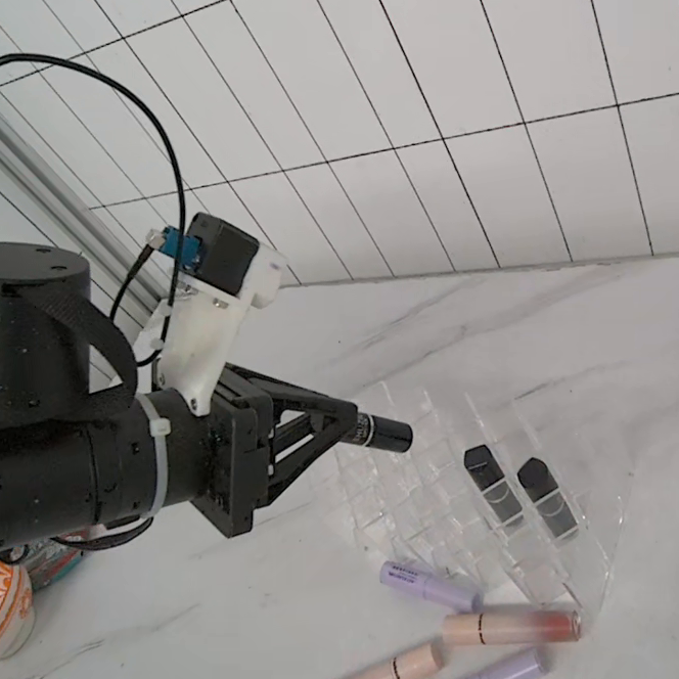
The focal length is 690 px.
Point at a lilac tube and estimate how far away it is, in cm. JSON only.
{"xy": [513, 670], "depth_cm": 43.9}
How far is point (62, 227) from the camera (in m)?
0.860
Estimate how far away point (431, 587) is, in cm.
49.9
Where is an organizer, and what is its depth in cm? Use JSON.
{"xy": [411, 508], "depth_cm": 56.1}
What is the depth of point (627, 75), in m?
0.527
